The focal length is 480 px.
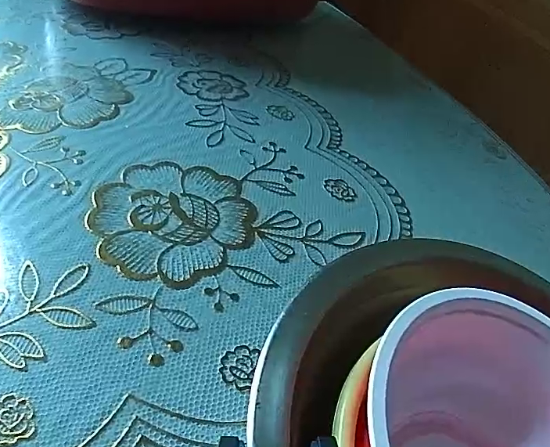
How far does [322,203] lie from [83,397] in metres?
0.179

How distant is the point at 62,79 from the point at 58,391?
266 millimetres

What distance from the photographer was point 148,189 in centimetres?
25.9

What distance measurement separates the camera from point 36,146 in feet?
0.877

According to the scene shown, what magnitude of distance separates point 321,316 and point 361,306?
0.060 feet

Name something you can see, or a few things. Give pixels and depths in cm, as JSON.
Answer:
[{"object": "yellow bowl", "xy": [349, 405], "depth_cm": 11.7}, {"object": "steel bowl", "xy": [278, 358], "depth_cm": 12.6}, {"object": "round table", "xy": [138, 155], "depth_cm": 28.0}]

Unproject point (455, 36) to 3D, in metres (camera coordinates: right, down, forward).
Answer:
(0.509, -0.561, 1.252)

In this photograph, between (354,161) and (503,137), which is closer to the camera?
(354,161)

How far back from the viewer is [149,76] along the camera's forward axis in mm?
366

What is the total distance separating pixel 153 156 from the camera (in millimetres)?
283

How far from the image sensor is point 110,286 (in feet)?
0.663

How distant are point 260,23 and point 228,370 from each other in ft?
1.425

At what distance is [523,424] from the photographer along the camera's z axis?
154 mm

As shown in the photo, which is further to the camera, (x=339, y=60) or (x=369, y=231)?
(x=339, y=60)

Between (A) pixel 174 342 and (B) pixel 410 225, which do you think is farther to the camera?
(B) pixel 410 225

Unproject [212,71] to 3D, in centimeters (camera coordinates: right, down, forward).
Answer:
(-5.3, -13.2, 39.9)

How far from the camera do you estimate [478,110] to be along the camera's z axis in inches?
48.19

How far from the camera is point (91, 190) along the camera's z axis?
0.247m
